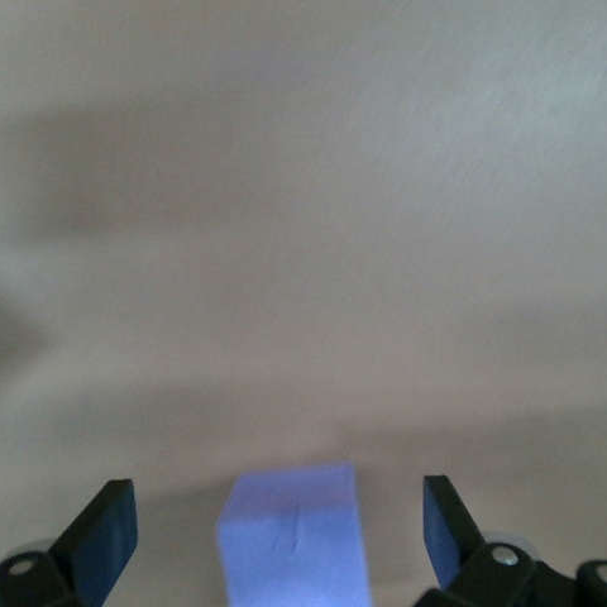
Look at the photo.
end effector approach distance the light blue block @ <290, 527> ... 3.8 cm
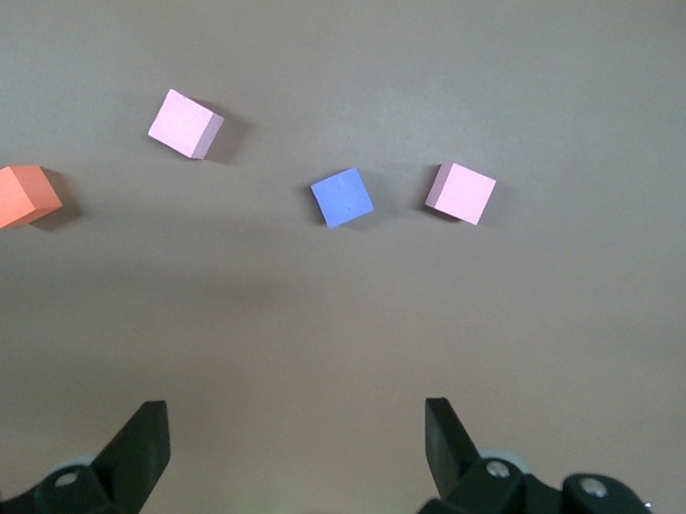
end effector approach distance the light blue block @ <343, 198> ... 38.5 cm
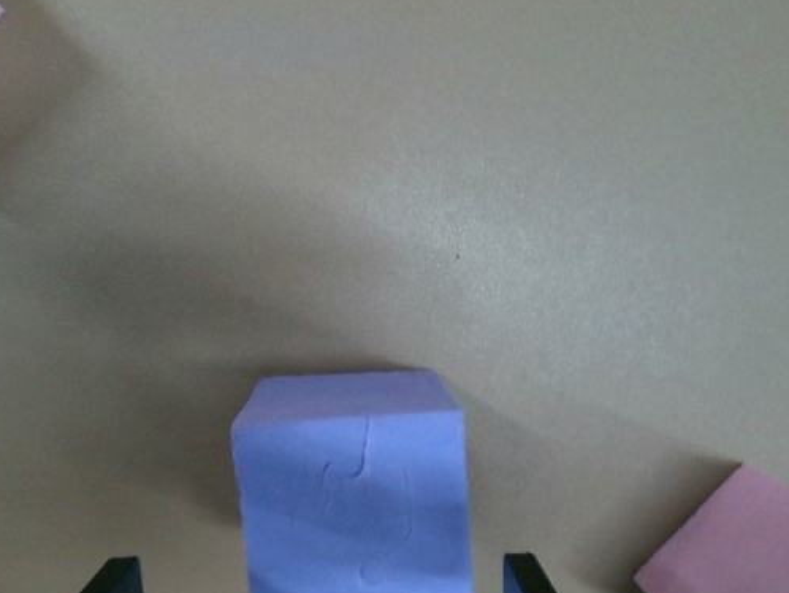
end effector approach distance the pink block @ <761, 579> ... 1.5 cm
